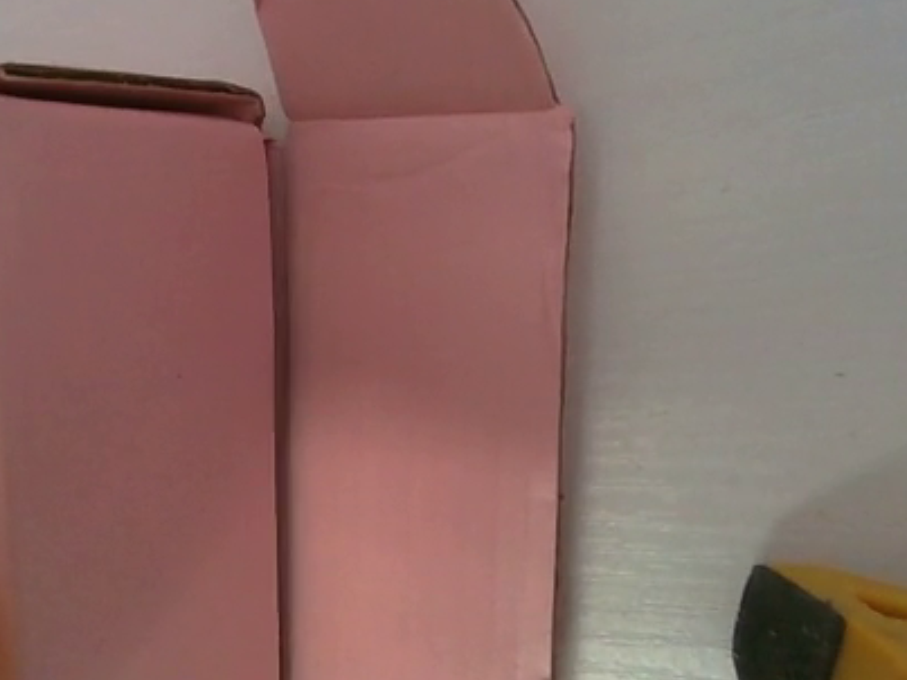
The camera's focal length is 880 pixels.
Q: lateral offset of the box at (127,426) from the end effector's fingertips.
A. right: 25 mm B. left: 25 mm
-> B. left: 25 mm
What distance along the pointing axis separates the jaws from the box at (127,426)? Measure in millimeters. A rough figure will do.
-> 11 mm
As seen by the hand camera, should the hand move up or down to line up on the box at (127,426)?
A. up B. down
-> A. up
